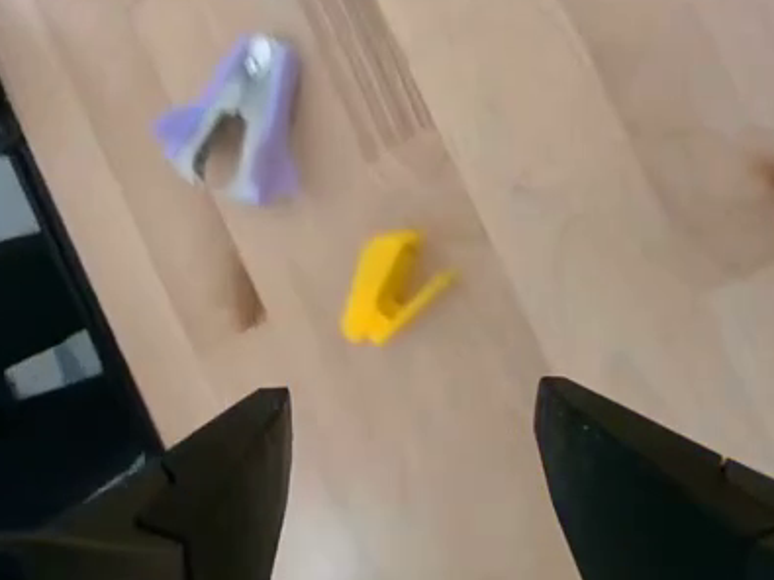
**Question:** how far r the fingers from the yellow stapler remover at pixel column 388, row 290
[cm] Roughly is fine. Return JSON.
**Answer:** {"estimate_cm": 10}

